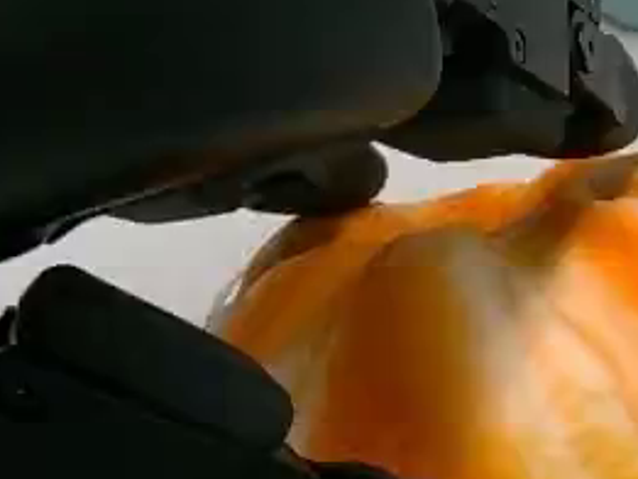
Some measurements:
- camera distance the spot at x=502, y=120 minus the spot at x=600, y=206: -2.6cm.
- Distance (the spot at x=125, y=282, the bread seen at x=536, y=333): 12.6cm.
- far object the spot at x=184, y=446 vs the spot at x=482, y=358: The spot at x=482, y=358.
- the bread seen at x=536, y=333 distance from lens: 13.5cm.
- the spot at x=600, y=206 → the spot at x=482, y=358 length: 3.4cm.
